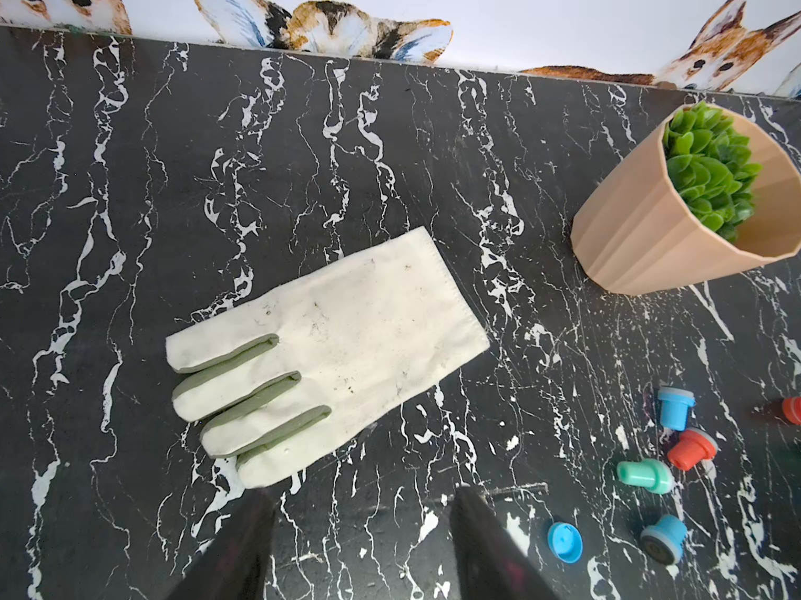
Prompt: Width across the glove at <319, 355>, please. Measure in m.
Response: About 0.133 metres, judging by the image.

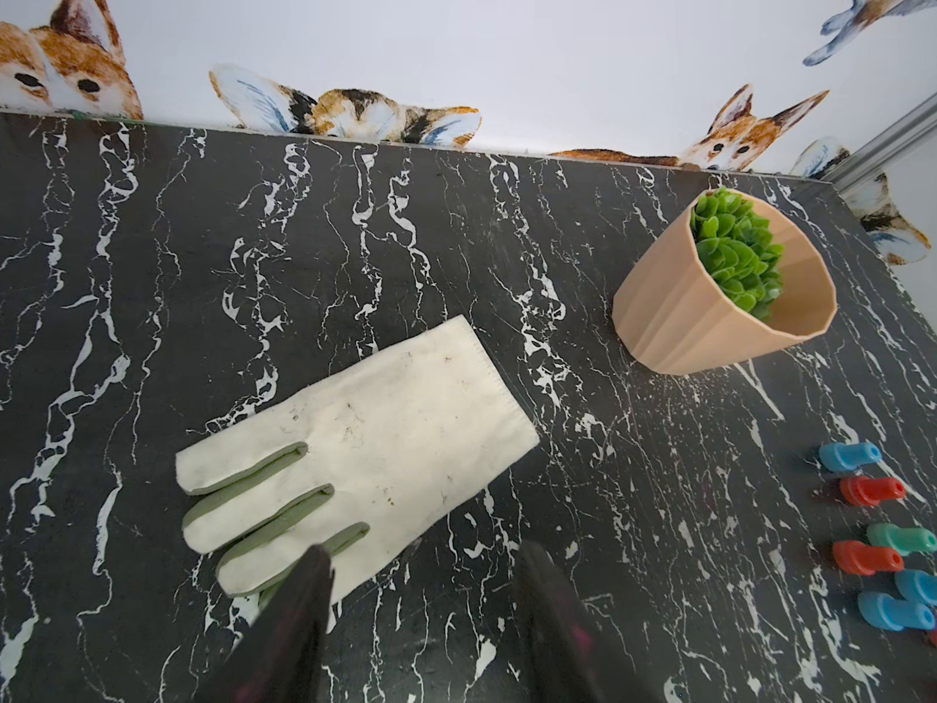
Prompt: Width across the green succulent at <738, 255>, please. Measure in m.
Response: About 0.059 metres, judging by the image.

